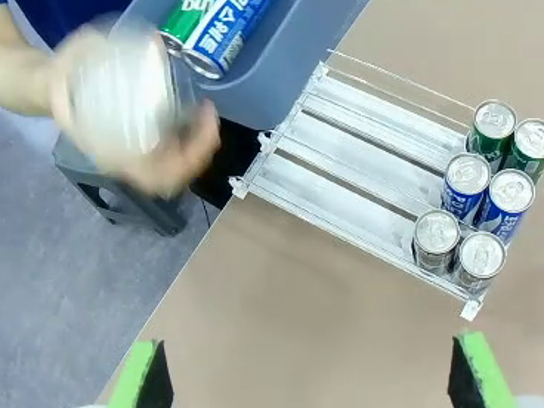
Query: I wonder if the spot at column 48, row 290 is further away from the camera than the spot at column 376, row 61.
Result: yes
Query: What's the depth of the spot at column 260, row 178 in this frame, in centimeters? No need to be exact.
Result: 77 cm
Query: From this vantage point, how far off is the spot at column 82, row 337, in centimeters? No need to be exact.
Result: 169 cm
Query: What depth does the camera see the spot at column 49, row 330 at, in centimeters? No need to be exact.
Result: 172 cm
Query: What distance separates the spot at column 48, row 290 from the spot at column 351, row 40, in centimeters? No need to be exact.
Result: 146 cm
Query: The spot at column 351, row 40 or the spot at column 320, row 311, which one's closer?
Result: the spot at column 320, row 311
